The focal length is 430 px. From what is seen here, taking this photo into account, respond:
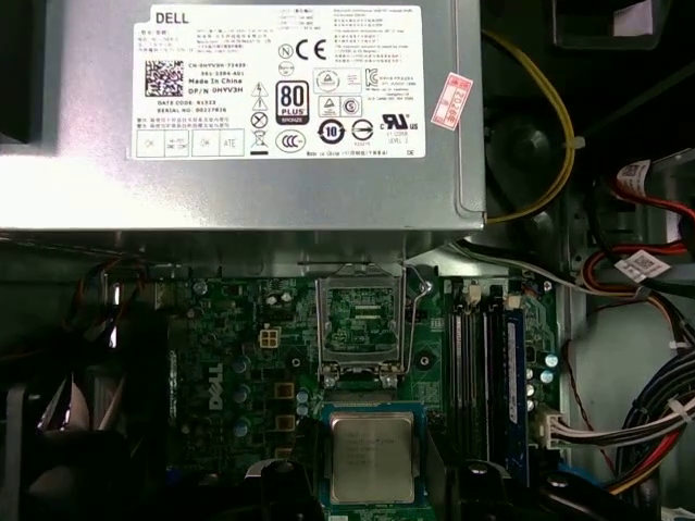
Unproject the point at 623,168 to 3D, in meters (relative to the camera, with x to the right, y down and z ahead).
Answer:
(0.135, -0.045, 0.208)

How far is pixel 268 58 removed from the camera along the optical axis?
4.54 inches

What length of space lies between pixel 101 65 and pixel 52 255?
78mm

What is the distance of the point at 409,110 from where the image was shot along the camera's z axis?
11.6 cm

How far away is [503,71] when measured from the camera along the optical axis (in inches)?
8.67

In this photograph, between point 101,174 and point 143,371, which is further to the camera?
point 143,371

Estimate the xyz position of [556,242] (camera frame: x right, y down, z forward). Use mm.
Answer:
(131, -12, 269)

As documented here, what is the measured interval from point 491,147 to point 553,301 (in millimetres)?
103

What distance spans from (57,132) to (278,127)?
58 millimetres

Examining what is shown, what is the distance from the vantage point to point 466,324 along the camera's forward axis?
24.9cm

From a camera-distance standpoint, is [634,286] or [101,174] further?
[634,286]

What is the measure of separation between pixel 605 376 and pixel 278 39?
27.0cm

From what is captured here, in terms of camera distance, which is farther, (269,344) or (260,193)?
(269,344)

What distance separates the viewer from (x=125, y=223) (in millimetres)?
112

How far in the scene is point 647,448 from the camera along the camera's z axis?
201 mm

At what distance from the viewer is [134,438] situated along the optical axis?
18.1cm

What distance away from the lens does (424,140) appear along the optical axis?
0.378 feet

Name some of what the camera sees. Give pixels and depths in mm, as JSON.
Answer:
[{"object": "cpu", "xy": [372, 458], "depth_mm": 149}]
